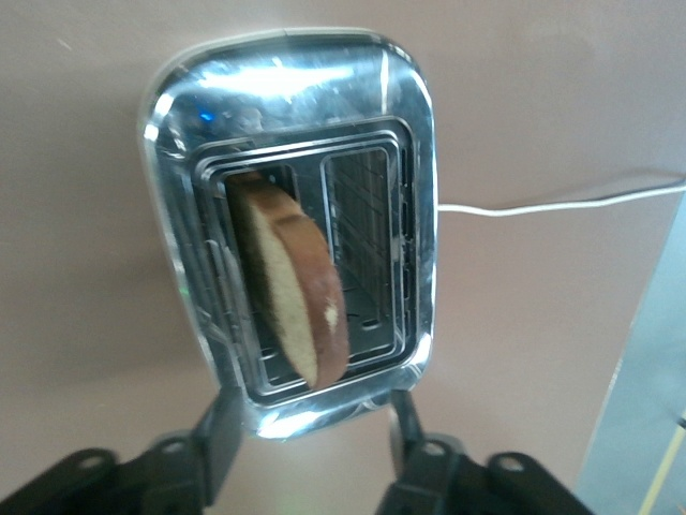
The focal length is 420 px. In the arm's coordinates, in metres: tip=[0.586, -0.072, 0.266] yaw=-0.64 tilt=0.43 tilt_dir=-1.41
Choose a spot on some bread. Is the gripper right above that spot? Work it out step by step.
Bread: pixel (289, 270)
Where the gripper would land: (287, 331)
Error right in the image: about 0.002 m
Error up in the image: about 0.040 m
Image right, in the arm's axes = (cos(yaw), sin(yaw)) = (cos(-0.64), sin(-0.64)) = (0.802, -0.597)
Image up, in the arm's axes = (-sin(yaw), cos(yaw)) = (0.597, 0.802)
Move = error right * image right + error up * image up = 0.002 * (0.802, -0.597) + 0.040 * (0.597, 0.802) = (0.025, 0.031) m
New position = tip + move = (0.586, -0.072) + (0.025, 0.031) = (0.611, -0.041) m
Length of the move = sqrt(0.025^2 + 0.031^2) = 0.040 m
Lined up (within 0.02 m)? 0.040 >= 0.02, so no
